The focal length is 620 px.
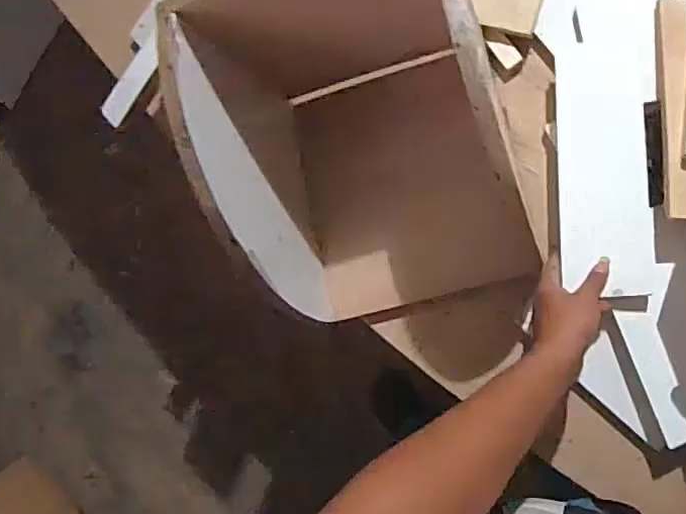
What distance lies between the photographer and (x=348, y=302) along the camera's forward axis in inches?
30.43

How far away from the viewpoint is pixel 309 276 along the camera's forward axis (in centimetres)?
74.1

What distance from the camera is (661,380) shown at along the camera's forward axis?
0.612 meters

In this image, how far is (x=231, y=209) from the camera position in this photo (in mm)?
596

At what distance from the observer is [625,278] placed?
637 millimetres

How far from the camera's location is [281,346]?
1.638m

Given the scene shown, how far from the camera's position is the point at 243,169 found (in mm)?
626

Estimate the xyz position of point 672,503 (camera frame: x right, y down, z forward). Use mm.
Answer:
(373, 315, 636)

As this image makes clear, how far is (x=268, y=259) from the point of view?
2.124 ft

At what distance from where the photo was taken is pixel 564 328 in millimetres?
557

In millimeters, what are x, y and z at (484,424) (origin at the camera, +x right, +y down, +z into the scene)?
(103, 130, 461)
